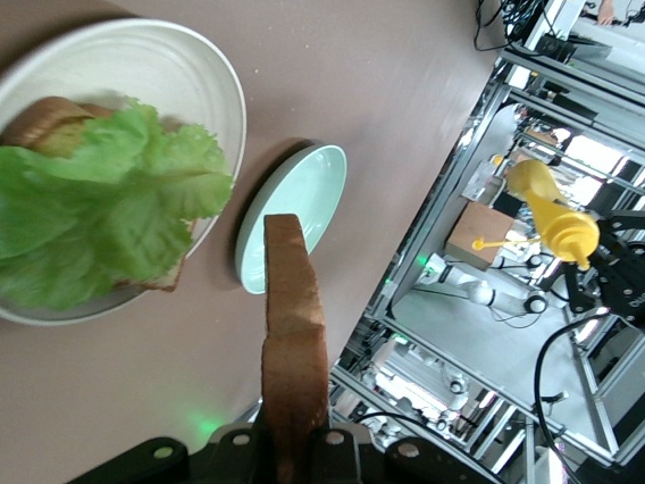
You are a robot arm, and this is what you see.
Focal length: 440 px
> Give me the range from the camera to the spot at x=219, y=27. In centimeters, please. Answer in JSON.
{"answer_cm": 29.9}
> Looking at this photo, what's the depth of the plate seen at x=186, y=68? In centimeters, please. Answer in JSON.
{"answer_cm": 28.0}
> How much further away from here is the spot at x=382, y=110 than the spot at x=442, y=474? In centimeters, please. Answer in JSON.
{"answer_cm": 55.2}
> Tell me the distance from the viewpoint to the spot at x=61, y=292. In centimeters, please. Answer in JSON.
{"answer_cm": 25.3}
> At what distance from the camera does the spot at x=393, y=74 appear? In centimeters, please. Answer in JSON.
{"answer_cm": 61.5}
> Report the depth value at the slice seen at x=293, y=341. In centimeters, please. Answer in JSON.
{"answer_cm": 12.4}
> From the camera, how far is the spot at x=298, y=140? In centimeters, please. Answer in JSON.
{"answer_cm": 48.0}
